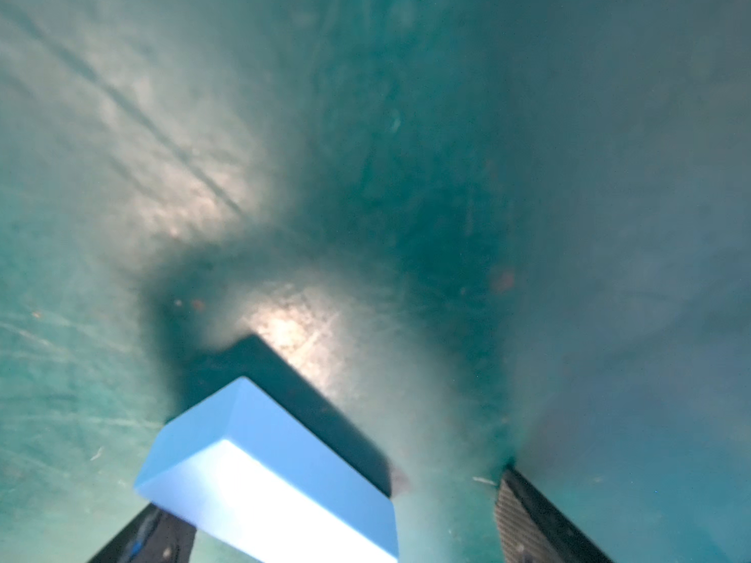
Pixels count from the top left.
Measured against the claw, the loose light blue block at (x=266, y=476) lies left.
